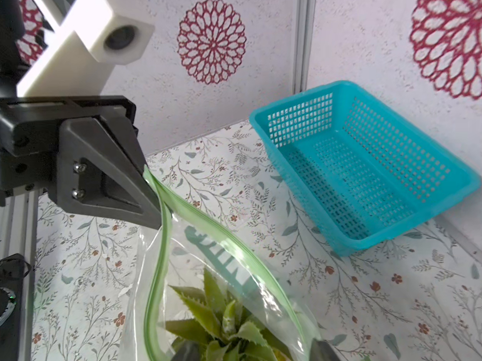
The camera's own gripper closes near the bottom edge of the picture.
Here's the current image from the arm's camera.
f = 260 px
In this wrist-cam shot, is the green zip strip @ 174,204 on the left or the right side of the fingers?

Left

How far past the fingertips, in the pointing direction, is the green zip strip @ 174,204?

97 millimetres

